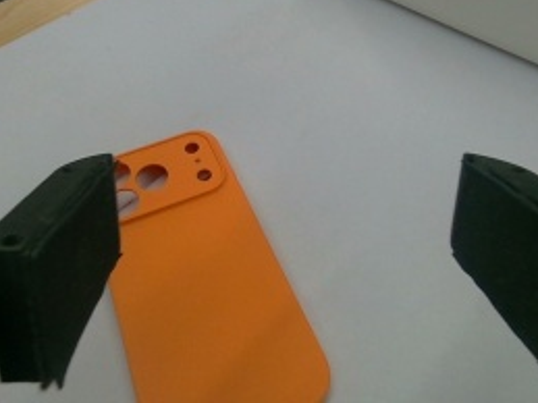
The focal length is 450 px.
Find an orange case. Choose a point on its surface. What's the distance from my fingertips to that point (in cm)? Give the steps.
Where the fingertips would meet: at (277, 183), depth: about 11.4 cm
Orange case: at (219, 337), depth: about 18.8 cm
Forward = object depth - fingertip depth = 18.8 - 11.4 = 7.4 cm
Right of the fingertips: about -1.8 cm
Down from the fingertips: about 6.9 cm
Straight-line distance = sqrt(forward^2 + right^2 + down^2) = sqrt(7.4^2 + (-1.8)^2 + 6.9^2) = 10.3 cm
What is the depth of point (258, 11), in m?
0.346
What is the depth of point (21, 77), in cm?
31.2
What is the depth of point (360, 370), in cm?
18.6
